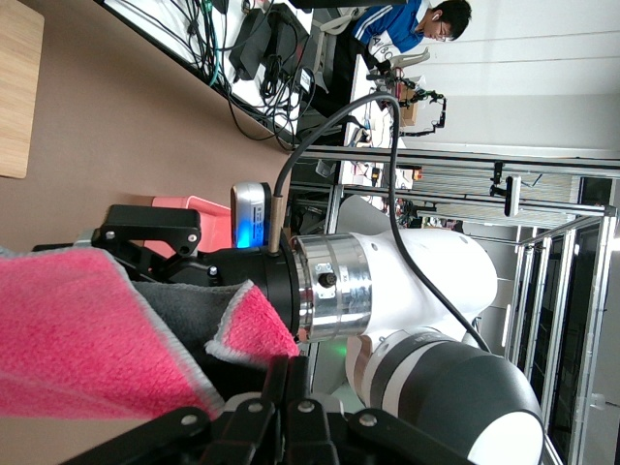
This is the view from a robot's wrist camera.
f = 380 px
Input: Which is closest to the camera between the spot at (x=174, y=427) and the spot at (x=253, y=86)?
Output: spot at (x=174, y=427)
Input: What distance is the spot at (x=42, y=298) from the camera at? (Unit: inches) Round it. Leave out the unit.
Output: 6
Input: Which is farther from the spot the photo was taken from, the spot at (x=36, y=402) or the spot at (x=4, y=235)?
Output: spot at (x=4, y=235)
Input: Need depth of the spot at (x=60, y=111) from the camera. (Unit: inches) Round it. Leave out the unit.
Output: 24
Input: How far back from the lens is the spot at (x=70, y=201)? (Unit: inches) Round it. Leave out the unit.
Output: 25
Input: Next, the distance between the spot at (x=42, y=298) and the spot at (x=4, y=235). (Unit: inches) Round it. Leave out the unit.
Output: 21
